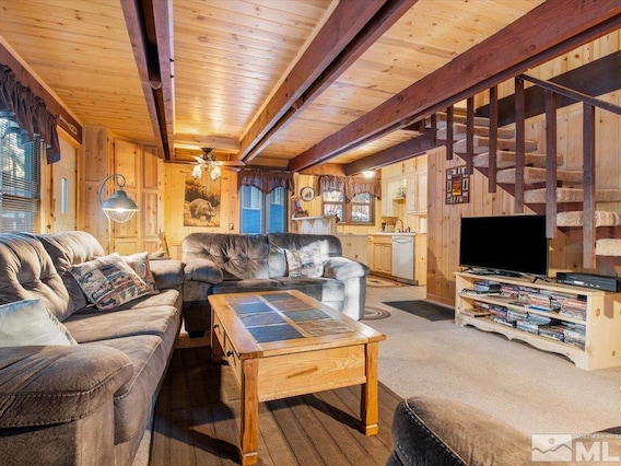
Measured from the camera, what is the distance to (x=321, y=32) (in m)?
2.17

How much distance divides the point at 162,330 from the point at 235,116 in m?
3.11

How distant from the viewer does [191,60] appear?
105 inches

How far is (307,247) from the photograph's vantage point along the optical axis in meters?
4.06

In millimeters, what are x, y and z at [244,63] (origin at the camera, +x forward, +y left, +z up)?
(2716, 561, 1424)

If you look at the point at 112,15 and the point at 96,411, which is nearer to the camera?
the point at 96,411

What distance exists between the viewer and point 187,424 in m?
1.68

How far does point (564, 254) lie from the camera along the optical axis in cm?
335

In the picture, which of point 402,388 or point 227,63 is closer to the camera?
point 402,388

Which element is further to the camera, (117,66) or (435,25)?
(117,66)

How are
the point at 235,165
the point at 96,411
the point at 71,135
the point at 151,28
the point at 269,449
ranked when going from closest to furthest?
the point at 96,411
the point at 269,449
the point at 151,28
the point at 71,135
the point at 235,165

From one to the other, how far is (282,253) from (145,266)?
1601 mm

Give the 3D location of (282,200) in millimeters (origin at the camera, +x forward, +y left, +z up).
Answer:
(6971, 610, 695)

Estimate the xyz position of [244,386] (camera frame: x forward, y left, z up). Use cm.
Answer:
(140, 29, -67)

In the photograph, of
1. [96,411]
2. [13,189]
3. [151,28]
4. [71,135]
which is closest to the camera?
[96,411]

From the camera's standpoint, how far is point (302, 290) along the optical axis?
3.40 metres

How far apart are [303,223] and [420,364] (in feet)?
12.3

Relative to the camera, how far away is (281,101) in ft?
10.1

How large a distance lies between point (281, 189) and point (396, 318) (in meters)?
4.01

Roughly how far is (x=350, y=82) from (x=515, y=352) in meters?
2.81

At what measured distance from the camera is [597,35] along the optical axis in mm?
1910

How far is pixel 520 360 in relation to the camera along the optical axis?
270 cm

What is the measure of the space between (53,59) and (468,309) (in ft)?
15.0
